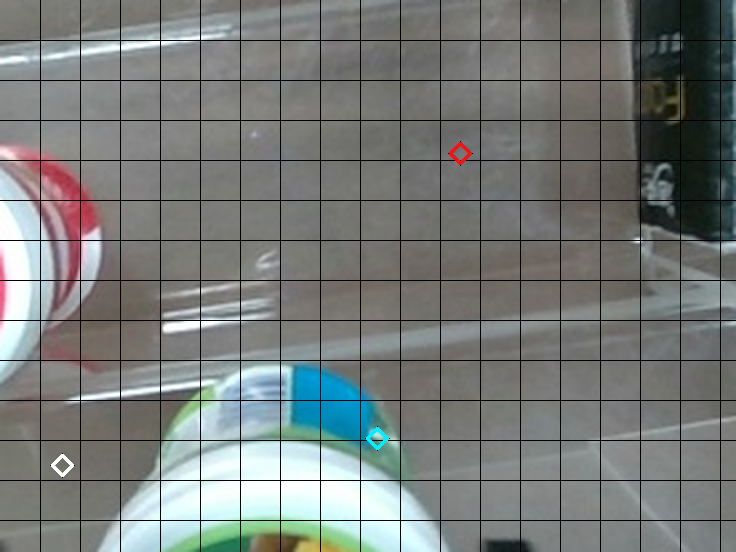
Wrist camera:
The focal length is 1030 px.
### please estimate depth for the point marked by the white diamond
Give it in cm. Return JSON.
{"result_cm": 22.5}

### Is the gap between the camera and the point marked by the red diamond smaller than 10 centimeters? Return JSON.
{"result": false}

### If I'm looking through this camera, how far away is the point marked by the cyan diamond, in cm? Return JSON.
{"result_cm": 19.2}

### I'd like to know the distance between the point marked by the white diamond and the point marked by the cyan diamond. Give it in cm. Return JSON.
{"result_cm": 7.7}

